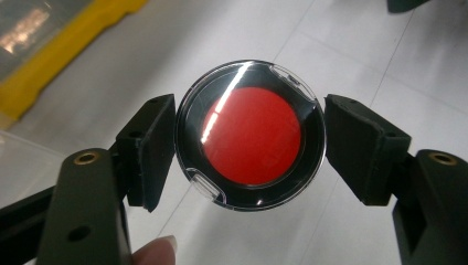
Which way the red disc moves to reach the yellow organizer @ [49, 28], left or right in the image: left.
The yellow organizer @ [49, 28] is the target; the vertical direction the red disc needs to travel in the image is up.
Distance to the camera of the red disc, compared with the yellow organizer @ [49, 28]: closer.
